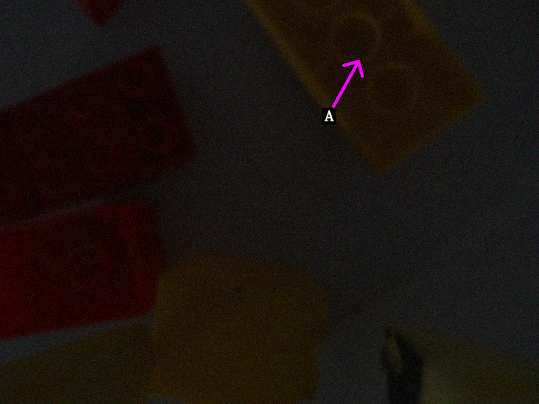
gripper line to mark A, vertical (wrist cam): 6.1 centimeters up
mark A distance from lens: 9.6 centimeters
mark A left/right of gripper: right
